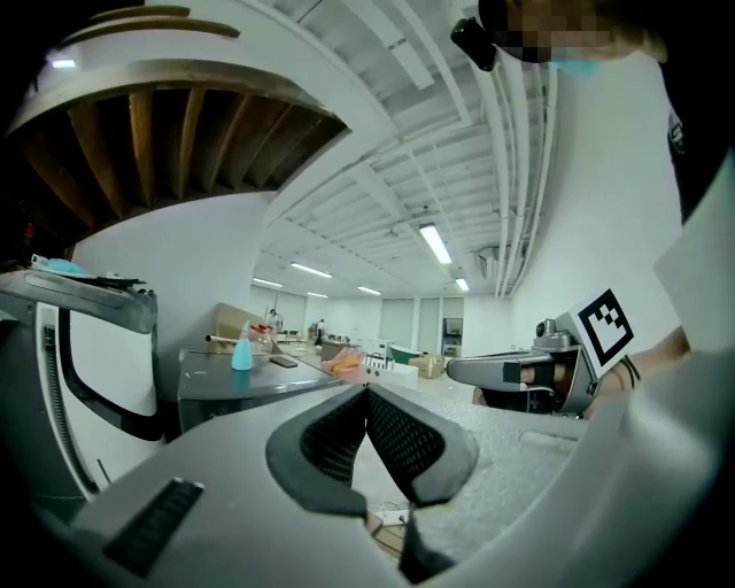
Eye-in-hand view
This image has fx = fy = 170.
the surface at (340, 301) range from camera: 6.50 metres
nearest pick (the surface at (325, 285), the surface at (446, 164)): The surface at (446, 164)
viewer distance to the surface at (484, 332): 4.62 metres
the surface at (453, 322) camera range: 5.36 metres
the surface at (343, 148) depth estimate: 1.14 metres
